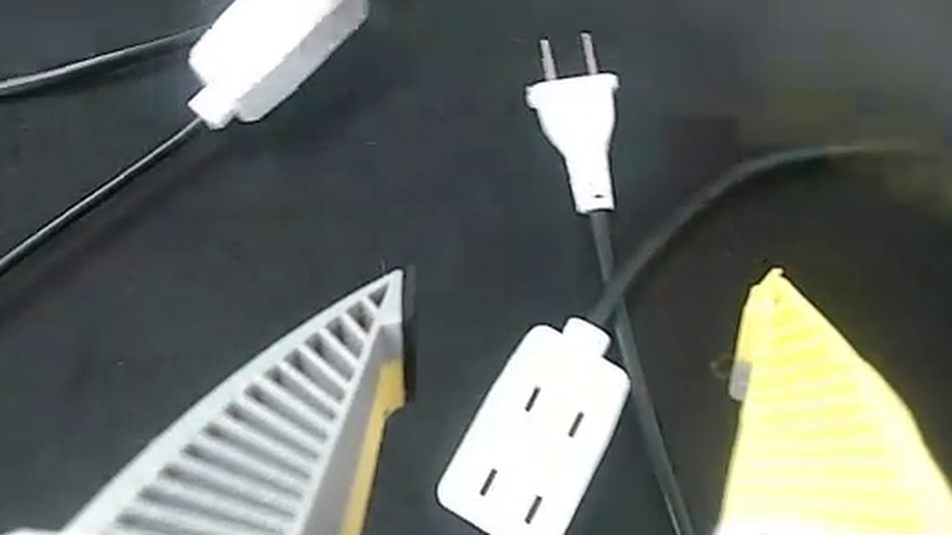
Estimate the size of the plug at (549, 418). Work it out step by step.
Physical size ≈ 5.7 cm
Opposite edges: (489, 533), (597, 328)
Size in the image = √((597 − 489)² + (533 − 328)²) = 232 px
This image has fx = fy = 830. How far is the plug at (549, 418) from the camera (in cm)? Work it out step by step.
Depth = focal length × physical size / size in the image = 830 × 5.7 / 232 = 20.4 cm
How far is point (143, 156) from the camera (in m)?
0.231
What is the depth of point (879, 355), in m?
0.228
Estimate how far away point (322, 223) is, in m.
0.228
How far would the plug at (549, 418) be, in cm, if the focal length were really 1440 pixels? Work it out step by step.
Depth = focal length × physical size / size in the image = 1440 × 5.7 / 232 = 35.4 cm
